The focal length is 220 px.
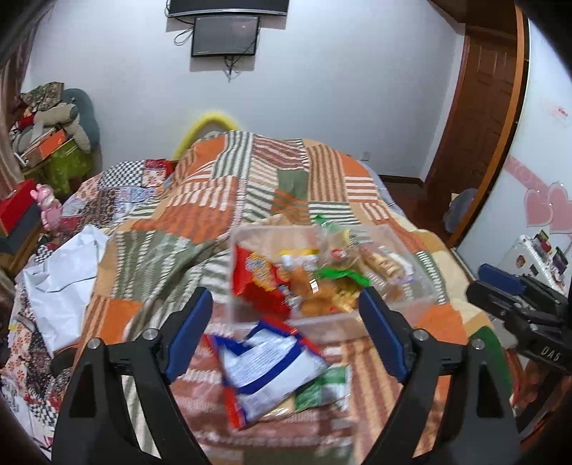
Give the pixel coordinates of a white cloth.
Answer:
(61, 283)

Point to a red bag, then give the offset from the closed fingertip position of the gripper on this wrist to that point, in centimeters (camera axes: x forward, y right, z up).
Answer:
(256, 277), offset (10.9, -3.4, -1.7)

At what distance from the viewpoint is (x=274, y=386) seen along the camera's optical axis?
0.449ft

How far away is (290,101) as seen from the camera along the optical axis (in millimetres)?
1347

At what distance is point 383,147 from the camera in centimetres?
177.9

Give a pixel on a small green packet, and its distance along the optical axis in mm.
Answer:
(322, 386), 180 mm

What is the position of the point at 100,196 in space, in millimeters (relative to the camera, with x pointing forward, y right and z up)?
(681, -801, 149)

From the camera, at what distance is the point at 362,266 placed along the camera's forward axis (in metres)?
0.271

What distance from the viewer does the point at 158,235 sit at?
12.22 inches

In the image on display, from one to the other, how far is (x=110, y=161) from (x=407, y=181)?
2.812 m

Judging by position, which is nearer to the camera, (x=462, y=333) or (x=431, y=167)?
(x=462, y=333)

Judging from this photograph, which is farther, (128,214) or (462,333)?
(128,214)

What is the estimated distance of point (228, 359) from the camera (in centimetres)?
14.6

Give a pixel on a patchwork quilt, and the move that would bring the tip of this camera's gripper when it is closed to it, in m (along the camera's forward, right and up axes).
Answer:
[222,215], offset (0.346, -0.144, 0.070)

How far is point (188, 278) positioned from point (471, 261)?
1.542 m

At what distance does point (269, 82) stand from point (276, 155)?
917 mm

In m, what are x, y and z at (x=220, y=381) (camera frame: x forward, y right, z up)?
(0.196, -0.074, -0.169)

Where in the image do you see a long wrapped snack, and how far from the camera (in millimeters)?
(384, 263), 277 millimeters

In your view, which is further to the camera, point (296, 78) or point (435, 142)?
point (435, 142)

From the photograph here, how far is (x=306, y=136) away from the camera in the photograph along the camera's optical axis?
1562 mm

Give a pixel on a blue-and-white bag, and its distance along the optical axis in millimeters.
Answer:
[265,365], 143 millimeters

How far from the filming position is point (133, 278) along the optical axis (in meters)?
0.263

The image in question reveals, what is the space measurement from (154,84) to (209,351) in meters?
1.536
